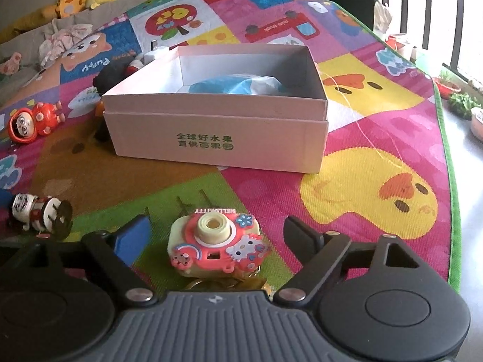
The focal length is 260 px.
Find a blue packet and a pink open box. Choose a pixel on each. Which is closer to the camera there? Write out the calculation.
Blue packet: at (233, 84), depth ≈ 26.4 cm
Pink open box: at (212, 138), depth ≈ 21.4 cm
Depths: 21.4 < 26.4
Answer: pink open box
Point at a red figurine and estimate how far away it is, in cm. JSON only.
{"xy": [35, 123], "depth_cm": 30.1}
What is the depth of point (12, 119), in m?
0.289
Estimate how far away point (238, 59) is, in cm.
35.4
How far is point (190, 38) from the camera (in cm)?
51.4
